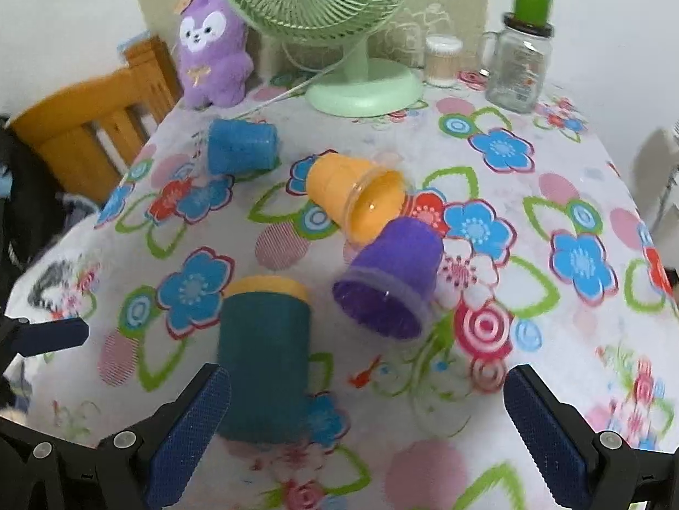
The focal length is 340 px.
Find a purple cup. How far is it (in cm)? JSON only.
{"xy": [391, 281], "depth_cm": 19.8}
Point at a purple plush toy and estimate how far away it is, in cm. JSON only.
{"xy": [213, 51], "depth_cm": 39.3}
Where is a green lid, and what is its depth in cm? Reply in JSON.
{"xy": [532, 6], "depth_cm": 28.7}
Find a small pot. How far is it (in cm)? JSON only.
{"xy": [443, 59], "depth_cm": 42.1}
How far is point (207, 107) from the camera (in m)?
0.481
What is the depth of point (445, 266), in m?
0.287
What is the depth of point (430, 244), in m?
0.240
